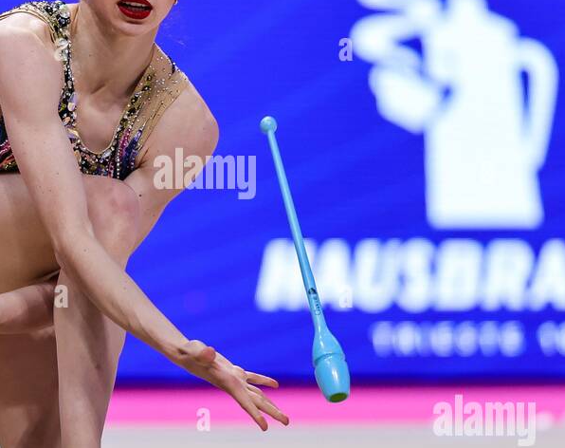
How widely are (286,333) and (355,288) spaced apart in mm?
256

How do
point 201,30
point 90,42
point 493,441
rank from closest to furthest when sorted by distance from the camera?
point 90,42
point 493,441
point 201,30

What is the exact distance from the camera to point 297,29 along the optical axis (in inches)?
440

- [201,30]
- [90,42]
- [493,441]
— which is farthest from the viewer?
[201,30]

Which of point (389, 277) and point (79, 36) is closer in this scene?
point (79, 36)

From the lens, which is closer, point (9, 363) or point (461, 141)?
point (9, 363)

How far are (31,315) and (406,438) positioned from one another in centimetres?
414

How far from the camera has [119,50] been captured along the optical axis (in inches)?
215

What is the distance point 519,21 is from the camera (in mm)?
11237

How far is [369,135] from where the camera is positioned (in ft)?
36.7

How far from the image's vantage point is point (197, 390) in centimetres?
1109

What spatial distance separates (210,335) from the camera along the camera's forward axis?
10905 millimetres

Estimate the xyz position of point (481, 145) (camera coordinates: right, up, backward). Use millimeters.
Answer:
(622, 245, -11157)

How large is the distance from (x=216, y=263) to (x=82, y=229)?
19.3 feet

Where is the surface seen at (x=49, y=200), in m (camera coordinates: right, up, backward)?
(-0.33, 0.03, -5.10)

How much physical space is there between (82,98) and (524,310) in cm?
576

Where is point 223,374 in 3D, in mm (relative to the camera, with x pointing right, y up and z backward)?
(-78, -199, -4711)

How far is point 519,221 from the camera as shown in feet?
36.6

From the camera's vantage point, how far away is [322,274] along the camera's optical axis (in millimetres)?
11013

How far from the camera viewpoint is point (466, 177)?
440 inches

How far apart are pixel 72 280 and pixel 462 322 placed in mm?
6044

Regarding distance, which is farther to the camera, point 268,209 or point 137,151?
point 268,209

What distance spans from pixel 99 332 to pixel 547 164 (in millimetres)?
6132
